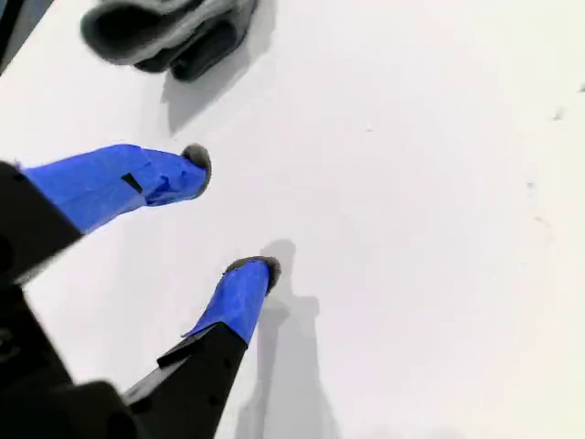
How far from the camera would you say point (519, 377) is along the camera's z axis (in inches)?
4.26
